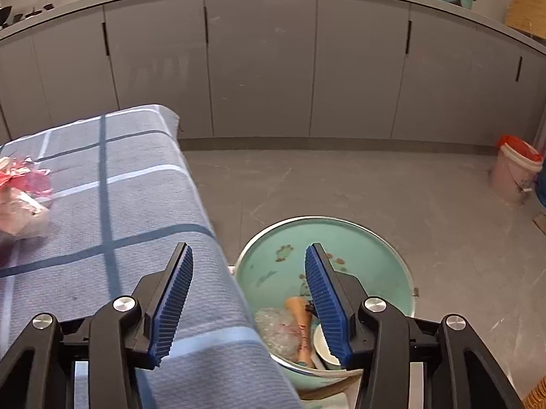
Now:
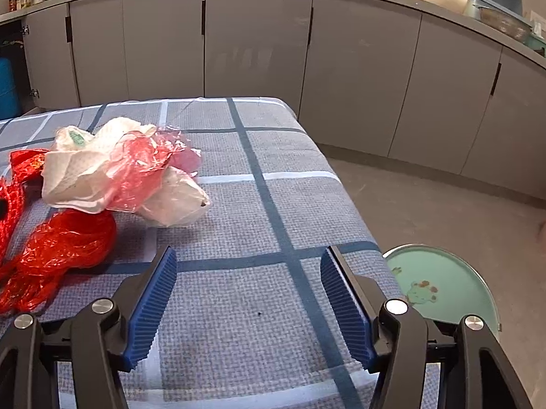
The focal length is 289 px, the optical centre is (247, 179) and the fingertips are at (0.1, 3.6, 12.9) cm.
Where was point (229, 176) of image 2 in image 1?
[81, 186]
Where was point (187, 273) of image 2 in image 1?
[33, 271]
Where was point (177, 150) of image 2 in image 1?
[18, 174]
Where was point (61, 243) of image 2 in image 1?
out of view
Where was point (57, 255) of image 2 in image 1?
out of view
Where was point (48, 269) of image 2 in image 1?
out of view
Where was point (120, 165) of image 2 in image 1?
out of view
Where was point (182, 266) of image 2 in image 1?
[31, 266]
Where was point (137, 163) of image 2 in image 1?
out of view
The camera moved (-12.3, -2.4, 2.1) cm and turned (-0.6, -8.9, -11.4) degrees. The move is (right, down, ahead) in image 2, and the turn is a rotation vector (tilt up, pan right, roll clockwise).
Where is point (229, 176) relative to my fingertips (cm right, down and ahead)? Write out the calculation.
Same point in image 1: (81, 186)
Lens distortion: too large to triangulate
Estimated depth ~ 29.3 cm
Right of the camera = (x - centre x) * depth / focal length = (229 - 247) * 29.3 / 289 = -1.8 cm
Down from the camera = (y - centre y) * depth / focal length = (176 - 179) * 29.3 / 289 = -0.3 cm
From the fingertips = (right, down, depth) - fingertips = (-1.8, -0.3, 29.3) - (0.1, 3.6, 12.9) = (-1.9, -3.9, 16.4) cm
Would closing now pinch that exact spot? no
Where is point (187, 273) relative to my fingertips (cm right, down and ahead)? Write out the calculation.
Same point in image 1: (33, 271)
Lens distortion: too large to triangulate
Estimated depth ~ 19.5 cm
Right of the camera ~ -4.3 cm
Down from the camera ~ 6.7 cm
From the fingertips = (right, down, depth) - fingertips = (-4.3, 6.7, 19.5) - (0.1, 3.6, 12.9) = (-4.4, 3.1, 6.6) cm
Would closing now pinch that exact spot? no
